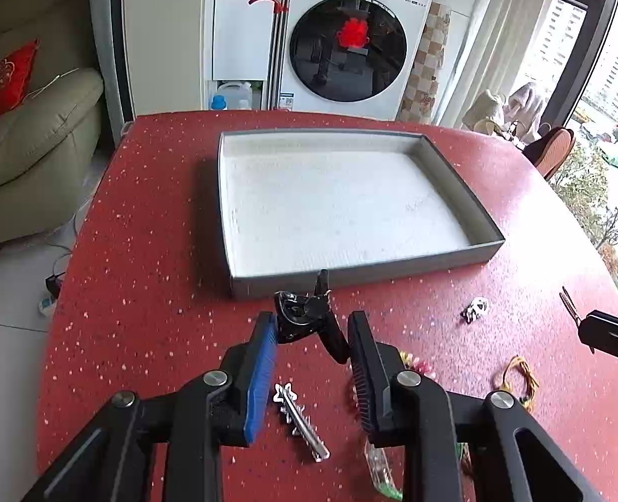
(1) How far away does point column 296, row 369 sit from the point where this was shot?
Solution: Its depth is about 0.229 m.
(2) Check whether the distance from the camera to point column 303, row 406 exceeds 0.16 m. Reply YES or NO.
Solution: YES
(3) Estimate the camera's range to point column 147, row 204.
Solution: Estimated at 0.316 m.
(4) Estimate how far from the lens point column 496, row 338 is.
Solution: It's about 0.265 m away.
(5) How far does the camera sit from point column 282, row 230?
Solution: Roughly 0.311 m.
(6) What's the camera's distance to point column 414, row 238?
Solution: 0.328 m.
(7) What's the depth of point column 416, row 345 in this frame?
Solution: I'd say 0.254 m.
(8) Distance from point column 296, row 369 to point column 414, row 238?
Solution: Close to 0.192 m.
